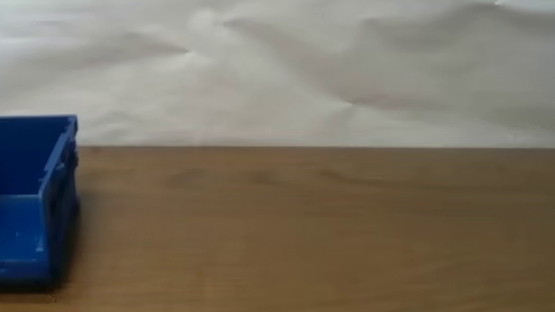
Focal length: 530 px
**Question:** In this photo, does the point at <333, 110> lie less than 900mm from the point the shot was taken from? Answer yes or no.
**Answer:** Yes.

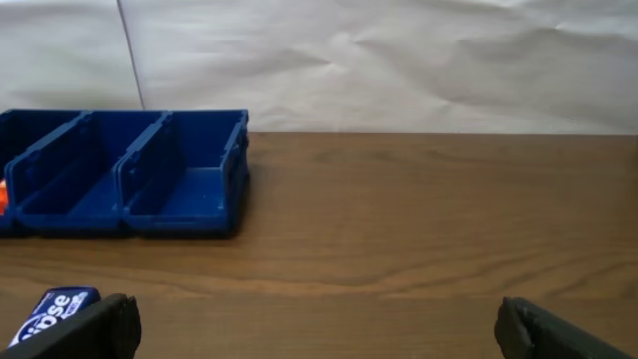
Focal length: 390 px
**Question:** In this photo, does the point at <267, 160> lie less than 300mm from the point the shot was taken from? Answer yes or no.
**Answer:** No.

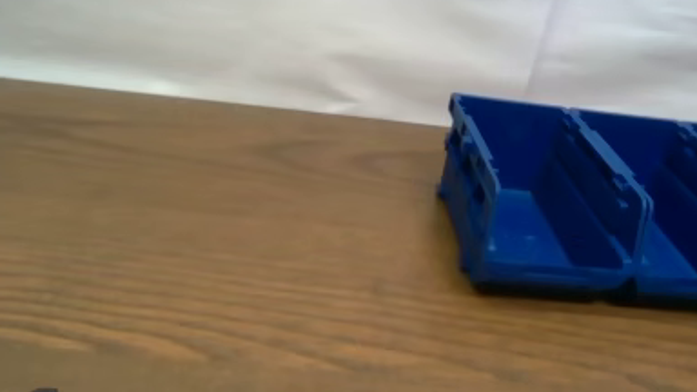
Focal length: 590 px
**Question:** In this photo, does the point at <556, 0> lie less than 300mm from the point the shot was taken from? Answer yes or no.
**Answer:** No.

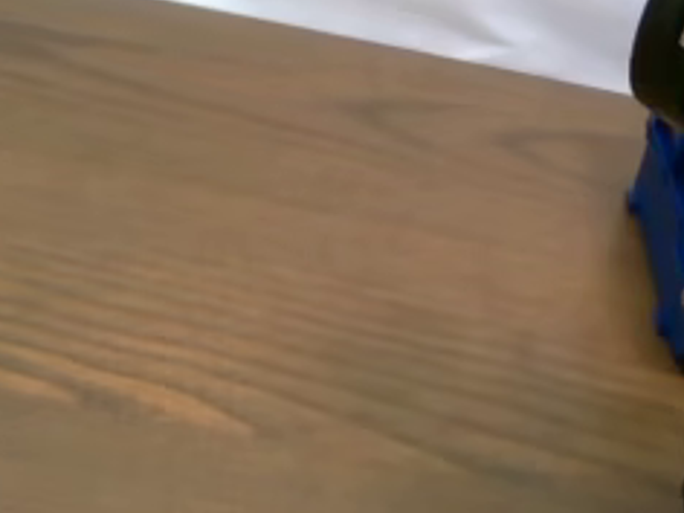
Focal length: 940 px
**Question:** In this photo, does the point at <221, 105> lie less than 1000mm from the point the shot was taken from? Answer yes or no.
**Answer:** Yes.

